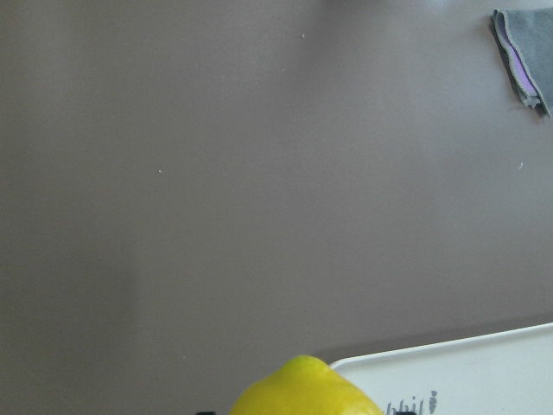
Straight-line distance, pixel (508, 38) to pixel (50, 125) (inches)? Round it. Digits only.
19
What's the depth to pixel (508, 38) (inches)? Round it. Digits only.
18
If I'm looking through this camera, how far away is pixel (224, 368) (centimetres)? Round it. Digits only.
27
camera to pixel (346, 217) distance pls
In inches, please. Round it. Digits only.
13
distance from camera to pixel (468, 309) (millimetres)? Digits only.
357
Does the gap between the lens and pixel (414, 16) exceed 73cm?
No
